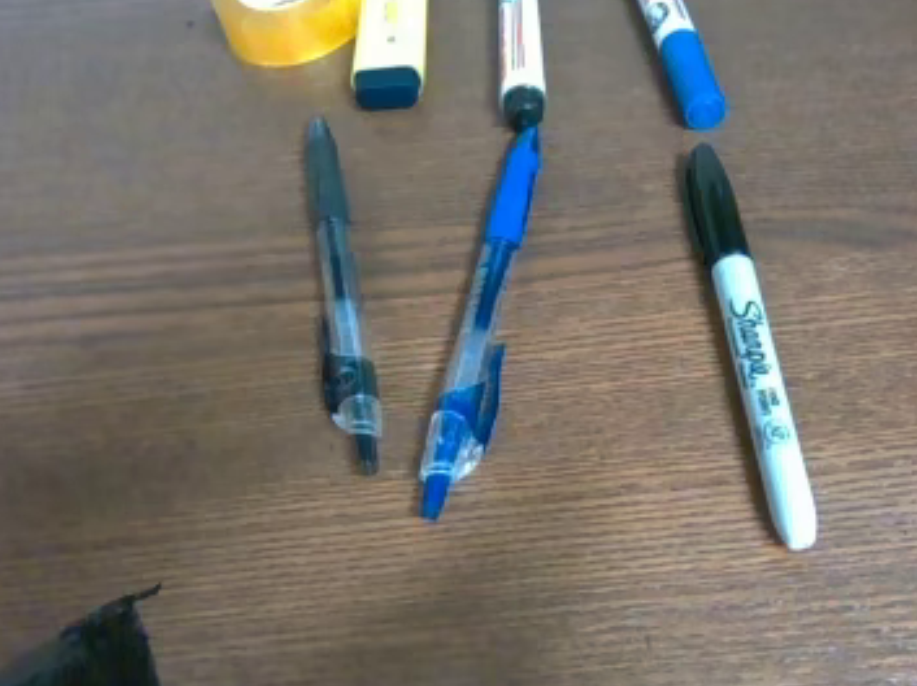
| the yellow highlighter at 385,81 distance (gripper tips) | 25.0 cm |
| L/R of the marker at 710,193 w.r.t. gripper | right |
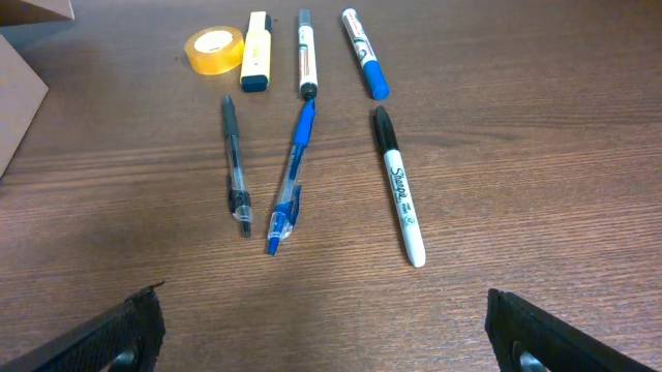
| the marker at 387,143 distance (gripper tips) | 17.5 cm |
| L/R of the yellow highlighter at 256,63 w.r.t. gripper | left |
